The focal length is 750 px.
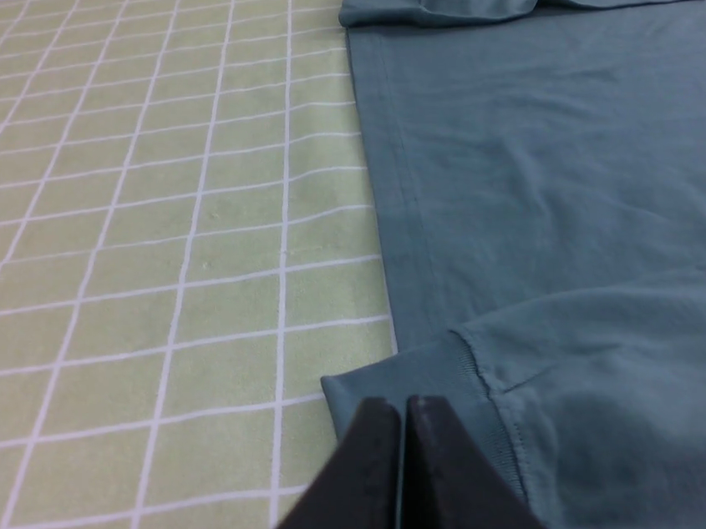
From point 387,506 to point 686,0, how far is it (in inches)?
20.36

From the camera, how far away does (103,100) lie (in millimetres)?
519

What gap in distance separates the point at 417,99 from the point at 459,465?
389 millimetres

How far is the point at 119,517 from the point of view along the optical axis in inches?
10.37

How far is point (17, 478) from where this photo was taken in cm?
28.4

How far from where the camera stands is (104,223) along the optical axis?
0.405 metres

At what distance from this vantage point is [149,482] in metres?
0.273

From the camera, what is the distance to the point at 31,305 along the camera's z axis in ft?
1.183

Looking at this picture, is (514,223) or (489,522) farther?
(514,223)

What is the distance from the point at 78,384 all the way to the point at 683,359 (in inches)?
9.43

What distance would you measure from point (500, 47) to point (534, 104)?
81mm

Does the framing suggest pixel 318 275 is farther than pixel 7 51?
No

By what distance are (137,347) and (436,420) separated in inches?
9.69

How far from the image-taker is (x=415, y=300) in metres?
0.321

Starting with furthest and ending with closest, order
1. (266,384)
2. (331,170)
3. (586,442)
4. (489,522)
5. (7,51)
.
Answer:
1. (7,51)
2. (331,170)
3. (266,384)
4. (586,442)
5. (489,522)

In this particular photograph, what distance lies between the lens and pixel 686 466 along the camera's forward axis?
24.1 centimetres

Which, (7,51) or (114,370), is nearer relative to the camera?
(114,370)

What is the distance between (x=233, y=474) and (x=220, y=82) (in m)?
0.320

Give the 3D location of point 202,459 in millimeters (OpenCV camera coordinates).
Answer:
(-54, 71, 277)

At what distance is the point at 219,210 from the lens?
399 millimetres

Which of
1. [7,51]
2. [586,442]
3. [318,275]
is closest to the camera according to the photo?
[586,442]

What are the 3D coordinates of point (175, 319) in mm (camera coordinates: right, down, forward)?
(-78, 24, 338)

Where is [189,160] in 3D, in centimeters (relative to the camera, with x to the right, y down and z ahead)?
(-9.5, -6.0, 44.2)
